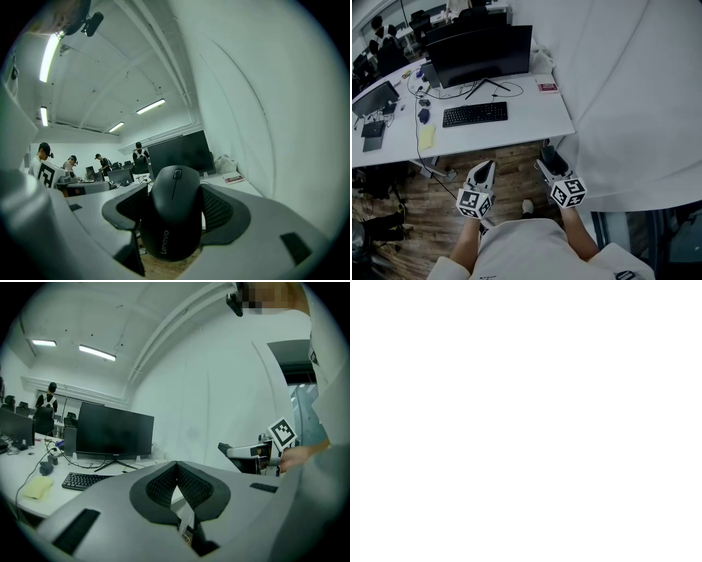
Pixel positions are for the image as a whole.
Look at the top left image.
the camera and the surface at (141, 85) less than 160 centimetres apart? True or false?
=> false
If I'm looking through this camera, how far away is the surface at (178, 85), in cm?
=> 219.5 centimetres
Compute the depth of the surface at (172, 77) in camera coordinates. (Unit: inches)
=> 71.4 inches
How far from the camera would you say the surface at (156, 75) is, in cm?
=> 214.4 centimetres
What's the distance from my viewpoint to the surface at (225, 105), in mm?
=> 647 millimetres
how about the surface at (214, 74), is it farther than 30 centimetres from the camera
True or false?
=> true
